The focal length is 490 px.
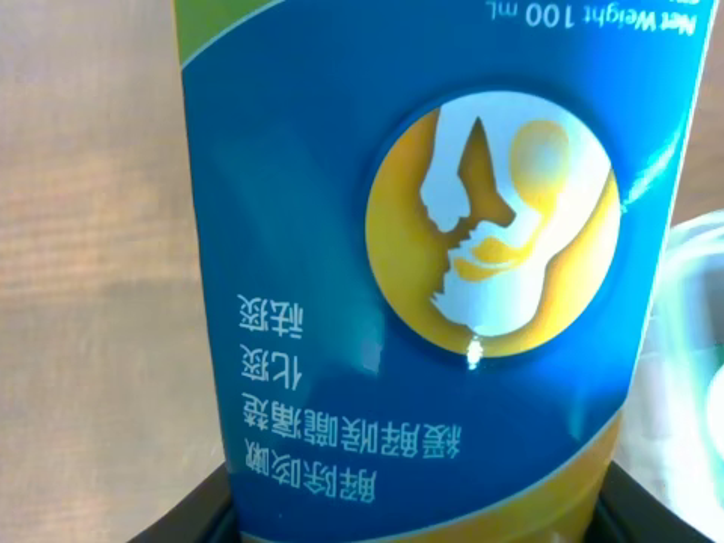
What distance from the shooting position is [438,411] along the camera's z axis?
5.8 centimetres

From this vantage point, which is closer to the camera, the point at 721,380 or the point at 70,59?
the point at 721,380

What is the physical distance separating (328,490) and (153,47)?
32.0cm

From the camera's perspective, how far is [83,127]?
0.999 feet

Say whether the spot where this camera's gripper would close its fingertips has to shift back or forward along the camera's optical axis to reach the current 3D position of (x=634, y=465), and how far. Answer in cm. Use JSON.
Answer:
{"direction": "forward", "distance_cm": 13.7}

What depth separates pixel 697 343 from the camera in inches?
9.31

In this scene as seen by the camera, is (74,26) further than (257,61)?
Yes

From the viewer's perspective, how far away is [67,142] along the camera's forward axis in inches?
11.98

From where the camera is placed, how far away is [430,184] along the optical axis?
0.053 metres

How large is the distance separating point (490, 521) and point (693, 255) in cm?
24.8

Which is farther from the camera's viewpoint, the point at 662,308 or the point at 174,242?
the point at 174,242

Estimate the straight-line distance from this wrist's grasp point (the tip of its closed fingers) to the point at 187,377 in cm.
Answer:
20.3

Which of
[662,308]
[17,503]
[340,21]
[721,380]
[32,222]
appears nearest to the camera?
[340,21]

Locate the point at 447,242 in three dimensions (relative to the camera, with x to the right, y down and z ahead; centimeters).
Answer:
(1.0, -0.3, 5.4)

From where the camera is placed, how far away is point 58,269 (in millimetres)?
291

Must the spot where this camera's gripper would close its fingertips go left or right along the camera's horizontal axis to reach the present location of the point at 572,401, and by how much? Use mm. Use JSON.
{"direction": "right", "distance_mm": 18}

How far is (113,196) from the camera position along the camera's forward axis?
29.4 cm

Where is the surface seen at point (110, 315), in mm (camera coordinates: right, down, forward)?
(-138, 25, 282)

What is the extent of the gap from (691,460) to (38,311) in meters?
0.356

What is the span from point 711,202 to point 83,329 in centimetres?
35.1

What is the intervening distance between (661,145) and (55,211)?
32.4 cm

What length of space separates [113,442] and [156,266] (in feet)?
0.315

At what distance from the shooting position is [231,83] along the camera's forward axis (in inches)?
2.12

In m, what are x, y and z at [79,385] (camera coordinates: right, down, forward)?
(-0.152, 0.062, 0.277)

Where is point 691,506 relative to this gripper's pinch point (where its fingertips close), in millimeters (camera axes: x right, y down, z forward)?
(154, 81, 130)

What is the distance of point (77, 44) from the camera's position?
1.035 feet

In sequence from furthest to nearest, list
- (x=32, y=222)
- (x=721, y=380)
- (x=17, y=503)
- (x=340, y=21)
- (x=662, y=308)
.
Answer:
(x=32, y=222), (x=17, y=503), (x=662, y=308), (x=721, y=380), (x=340, y=21)
